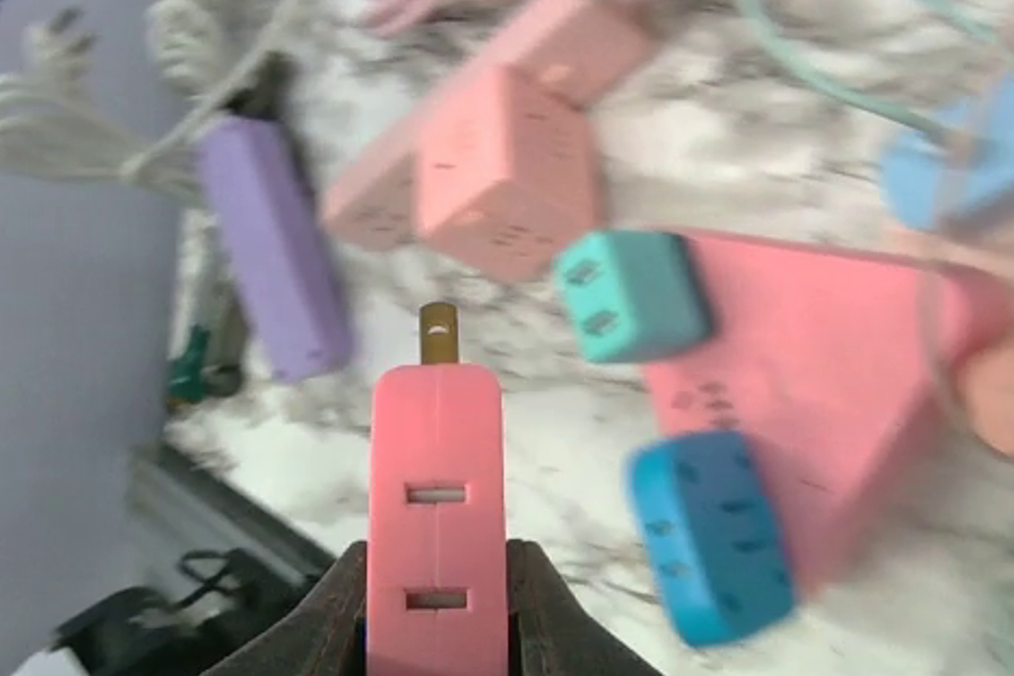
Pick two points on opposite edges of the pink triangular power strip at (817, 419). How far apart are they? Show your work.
Actual size ≈ 9.5 cm
Opposite edges: (652, 397), (934, 436)
Size in pixels = √((934 - 652)² + (436 - 397)²) = 285 px
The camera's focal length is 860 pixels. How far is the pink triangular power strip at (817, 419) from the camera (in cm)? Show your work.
Depth = focal length · actual size / size in pixels = 860 · 9.5 / 285 = 28.7 cm
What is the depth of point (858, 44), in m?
0.305
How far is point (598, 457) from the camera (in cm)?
40.3
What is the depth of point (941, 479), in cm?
29.6
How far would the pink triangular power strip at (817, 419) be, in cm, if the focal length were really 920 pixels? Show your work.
Depth = focal length · actual size / size in pixels = 920 · 9.5 / 285 = 30.7 cm
